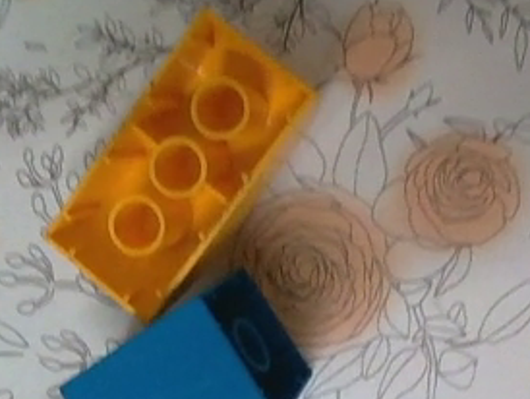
Input: Quick check: is the orange brick at [180, 163] too wide for fingers that open to 2 cm? Answer yes or no.
Output: Yes
Input: camera fixed. does the blue brick at [184, 394] move left or right to get centred horizontally?
Output: Right
Input: To drag the blue brick at [184, 394] across to the orange brick at [180, 163], does it go up or down in the image?
Output: Up
